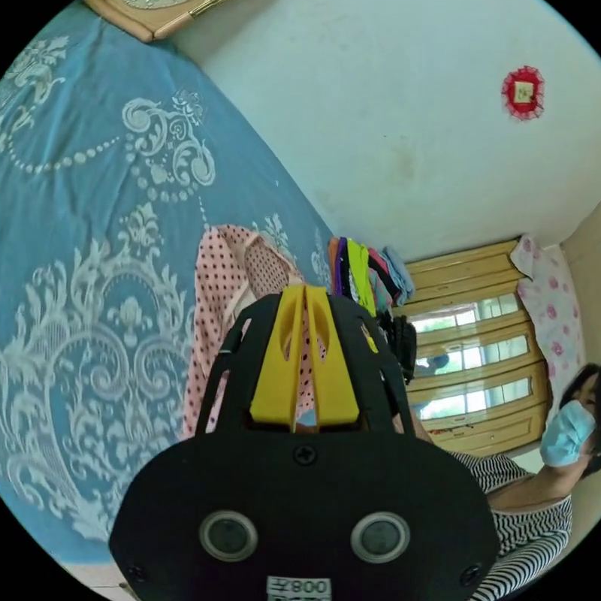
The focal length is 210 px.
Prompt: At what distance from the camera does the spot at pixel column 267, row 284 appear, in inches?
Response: Approximately 26.6 in.

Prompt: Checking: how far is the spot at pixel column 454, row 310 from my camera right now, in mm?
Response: Approximately 2010 mm.

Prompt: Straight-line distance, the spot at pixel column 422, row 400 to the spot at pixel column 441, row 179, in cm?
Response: Approximately 218.7 cm.

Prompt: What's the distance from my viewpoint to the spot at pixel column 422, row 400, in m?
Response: Approximately 1.994 m.

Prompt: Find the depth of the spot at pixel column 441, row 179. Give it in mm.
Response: Approximately 1061 mm.

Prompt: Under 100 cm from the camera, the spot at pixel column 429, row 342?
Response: Nope.

